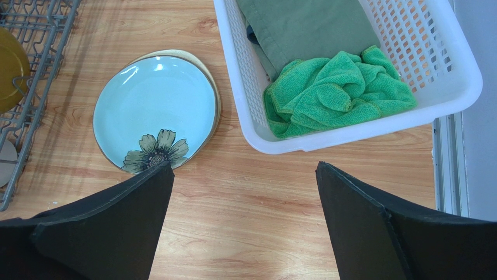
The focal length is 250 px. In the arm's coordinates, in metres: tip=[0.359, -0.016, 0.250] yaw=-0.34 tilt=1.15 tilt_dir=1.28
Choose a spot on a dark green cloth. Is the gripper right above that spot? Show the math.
Dark green cloth: pixel (303, 29)
Going straight down, the gripper lands at: (264, 192)
Gap right in the picture: about 0.066 m
Gap up in the picture: about 0.231 m
Picture right, in the arm's axes = (cos(yaw), sin(yaw)) = (cos(-0.34), sin(-0.34)) = (0.943, -0.333)
Picture up, in the arm's axes = (-sin(yaw), cos(yaw)) = (0.333, 0.943)
Move = gap right * picture right + gap up * picture up = 0.066 * (0.943, -0.333) + 0.231 * (0.333, 0.943) = (0.139, 0.196) m
Target = tip + move = (0.359, -0.016) + (0.139, 0.196) = (0.498, 0.180) m
Length of the move = sqrt(0.139^2 + 0.196^2) = 0.240 m
Lined up (within 0.02 m)? 0.240 >= 0.02, so no
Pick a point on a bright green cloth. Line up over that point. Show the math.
Bright green cloth: pixel (338, 88)
Going straight down, the gripper lands at: (264, 192)
Gap right in the picture: about 0.095 m
Gap up in the picture: about 0.112 m
Picture right, in the arm's axes = (cos(yaw), sin(yaw)) = (cos(-0.34), sin(-0.34)) = (0.943, -0.333)
Picture up, in the arm's axes = (-sin(yaw), cos(yaw)) = (0.333, 0.943)
Move = gap right * picture right + gap up * picture up = 0.095 * (0.943, -0.333) + 0.112 * (0.333, 0.943) = (0.127, 0.074) m
Target = tip + move = (0.359, -0.016) + (0.127, 0.074) = (0.486, 0.058) m
Length of the move = sqrt(0.127^2 + 0.074^2) = 0.147 m
Lined up before moving (within 0.02 m)? 0.147 >= 0.02, so no
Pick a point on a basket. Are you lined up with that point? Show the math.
Basket: pixel (461, 88)
Going straight down, the gripper lands at: (264, 192)
Gap right in the picture: about 0.225 m
Gap up in the picture: about 0.103 m
Picture right, in the arm's axes = (cos(yaw), sin(yaw)) = (cos(-0.34), sin(-0.34)) = (0.943, -0.333)
Picture up, in the arm's axes = (-sin(yaw), cos(yaw)) = (0.333, 0.943)
Move = gap right * picture right + gap up * picture up = 0.225 * (0.943, -0.333) + 0.103 * (0.333, 0.943) = (0.246, 0.022) m
Target = tip + move = (0.359, -0.016) + (0.246, 0.022) = (0.605, 0.006) m
Length of the move = sqrt(0.246^2 + 0.022^2) = 0.247 m
Lined up (within 0.02 m)? 0.247 >= 0.02, so no
